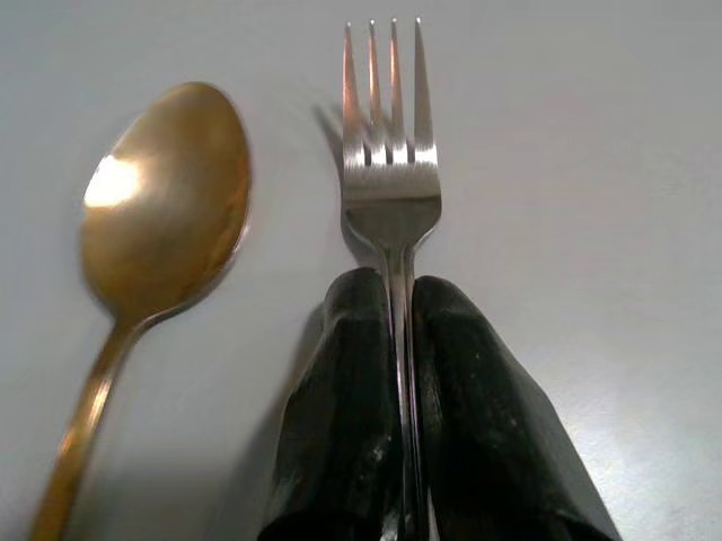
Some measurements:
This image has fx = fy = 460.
Query: checking depth order, pixel x=456, y=369 or pixel x=287, y=291 nearer the camera?
Result: Pixel x=456, y=369, it seems.
Query: checking depth order, pixel x=335, y=344 or pixel x=253, y=312 nearer the camera?
Result: Pixel x=335, y=344, it seems.
Query: checking depth order, pixel x=477, y=324 or the silver fork at x=390, y=169 nearer the camera?
Result: Pixel x=477, y=324, it seems.
Query: What's the distance to pixel x=159, y=95 from the camera position, in centimeters?
Result: About 12.7 cm from the camera.
